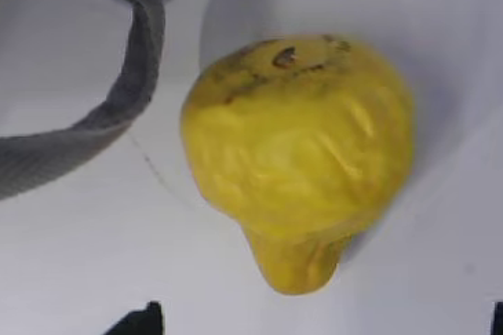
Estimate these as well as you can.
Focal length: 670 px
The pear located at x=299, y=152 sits 18.8cm from the camera.
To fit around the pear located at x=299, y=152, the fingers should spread 6.8cm.
